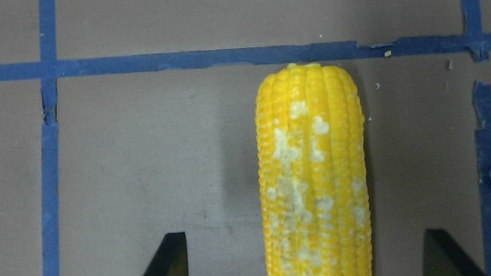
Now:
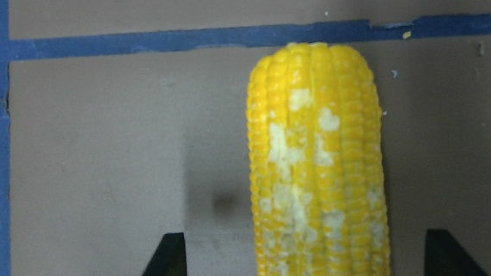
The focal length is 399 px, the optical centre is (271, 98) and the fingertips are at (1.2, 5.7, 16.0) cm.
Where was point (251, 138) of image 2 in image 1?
[259, 141]
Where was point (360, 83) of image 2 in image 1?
[346, 96]
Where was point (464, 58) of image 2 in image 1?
[436, 73]
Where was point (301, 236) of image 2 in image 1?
[299, 217]
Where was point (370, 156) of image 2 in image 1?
[353, 154]
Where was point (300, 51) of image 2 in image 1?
[298, 71]
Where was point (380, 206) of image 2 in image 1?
[362, 194]
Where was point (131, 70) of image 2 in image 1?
[159, 85]
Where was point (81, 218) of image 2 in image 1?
[117, 209]
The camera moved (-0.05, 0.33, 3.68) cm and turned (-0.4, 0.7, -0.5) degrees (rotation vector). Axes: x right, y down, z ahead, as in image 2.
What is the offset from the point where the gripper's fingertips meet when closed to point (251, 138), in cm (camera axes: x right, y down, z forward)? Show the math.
Same point in image 1: (259, 141)
Lens distortion: small
Without the rotation = (259, 141) rotated by (0.4, -0.7, 0.5) degrees = (254, 138)
Disparity in x = 254 − 251 = 3 px, too small to triangulate
Estimated depth ≈ 14.9 cm
Right of the camera = (x − centre x) × depth ÷ focal length = (251 − 271) × 14.9 ÷ 399 = -0.7 cm
Down from the camera = (y − centre y) × depth ÷ focal length = (138 − 98) × 14.9 ÷ 399 = 1.5 cm
From the fingertips = (right, down, depth) − fingertips = (-0.7, 1.5, 14.9) − (1.2, 5.7, 16.0) = (-1.9, -4.2, -1.1) cm
Between the fingers? no
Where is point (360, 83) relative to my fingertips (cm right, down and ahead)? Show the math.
Same point in image 1: (346, 96)
Lens distortion: small
Without the rotation = (346, 96) rotated by (0.4, -0.7, 0.5) degrees = (341, 94)
Disparity in x = 341 − 360 = -19 px
Pixels from centre = 341 − 271 = 70 px
Depth = (focal length × move right − pixels from centre × move ahead) ÷ disparity = (399 × (-0.05) − 70 × 3.68) ÷ (-19) = (-19.95 − 257.6) ÷ (-19) = -277.55 ÷ (-19) = 14.6 cm
Right of the camera = (x − centre x) × depth ÷ focal length = (360 − 271) × 14.6 ÷ 399 = 3.3 cm
Down from the camera = (y − centre y) × depth ÷ focal length = (83 − 98) × 14.6 ÷ 399 = -0.5 cm
From the fingertips = (right, down, depth) − fingertips = (3.3, -0.5, 14.6) − (1.2, 5.7, 16.0) = (2.1, -6.2, -1.4) cm
Between the fingers? no
